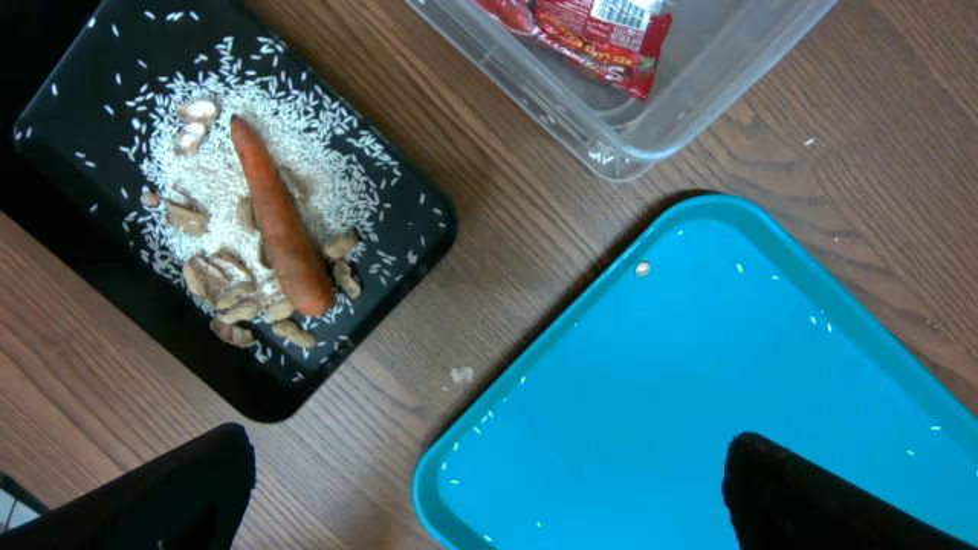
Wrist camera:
Say the move that gets the fingers lined up with the black tray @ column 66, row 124. A rough figure will do.
273 mm left / 21 mm up

How far away is the carrot stick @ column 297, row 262 from the hand's fingertips? A rough figure will do.
about 239 mm

what's the forward distance to the black tray from the fingertips along the tool axis
A rough figure will do.
about 255 mm

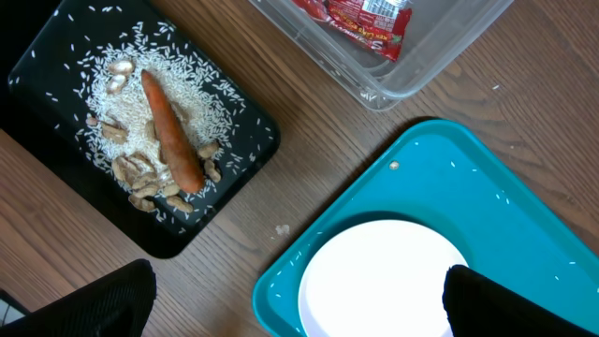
Say the move that gets the fingers lined up with the matte black tray @ column 38, row 76. A rough figure will do.
275 mm left / 21 mm up

How far away is the orange carrot stick from the hand's fingertips? A rough figure will do.
about 241 mm

what's the forward distance to the matte black tray @ column 38, row 76 from the fingertips along the tool axis
A rough figure will do.
about 255 mm

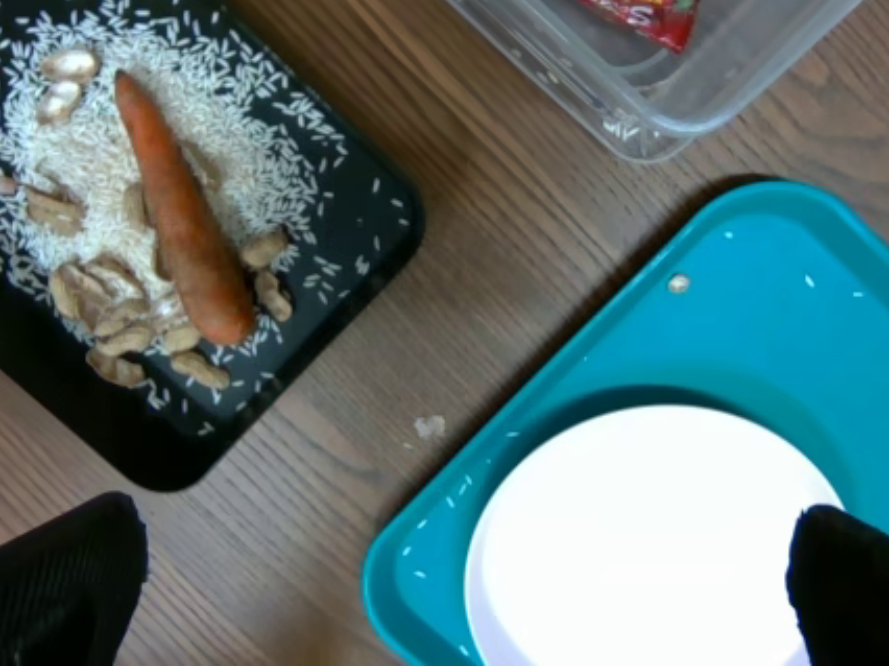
Say the move that gets the fingers lined up with the large white plate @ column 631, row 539. A rough figure will do.
80 mm right / 183 mm down

How far away is the orange carrot stick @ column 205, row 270 from the hand's fingertips? A rough figure will do.
about 239 mm

what's the forward distance to the large white plate from the fingertips along the tool axis
A rough figure will do.
about 175 mm

